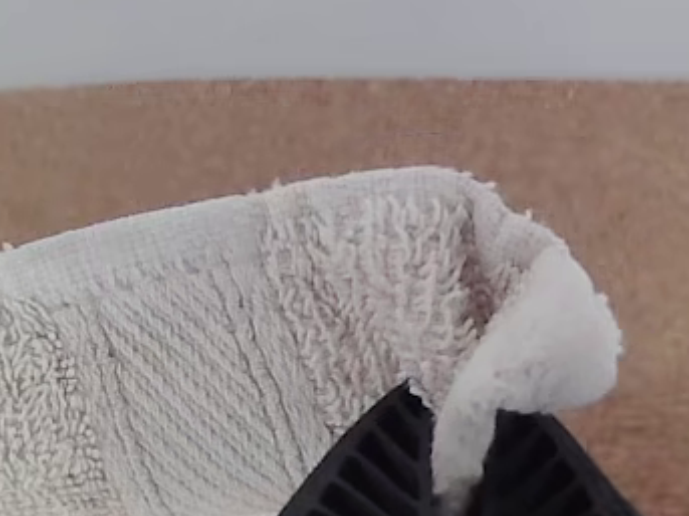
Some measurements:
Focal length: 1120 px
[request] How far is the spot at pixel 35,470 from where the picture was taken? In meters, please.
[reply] 0.216
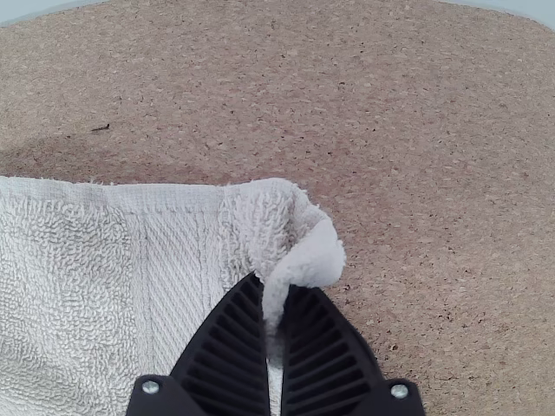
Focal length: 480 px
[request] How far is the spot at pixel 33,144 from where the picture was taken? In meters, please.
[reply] 0.132
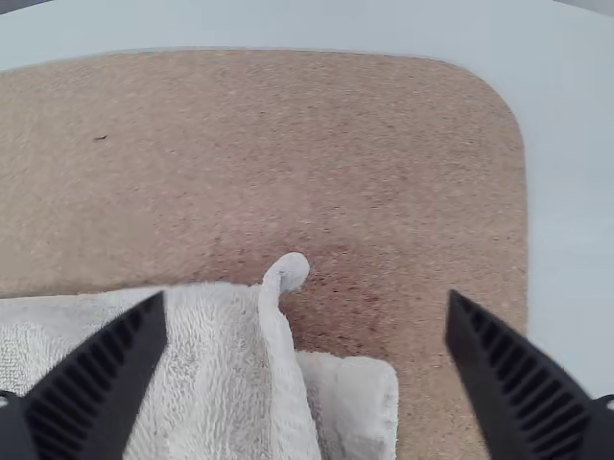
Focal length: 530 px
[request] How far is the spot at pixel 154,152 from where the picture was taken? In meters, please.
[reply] 0.206
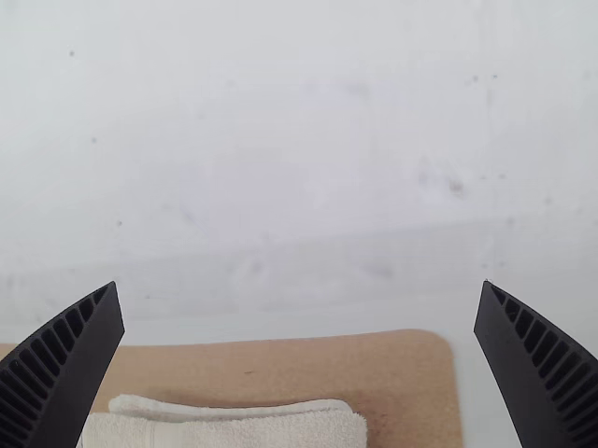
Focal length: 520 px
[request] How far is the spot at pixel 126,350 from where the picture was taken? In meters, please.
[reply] 0.507
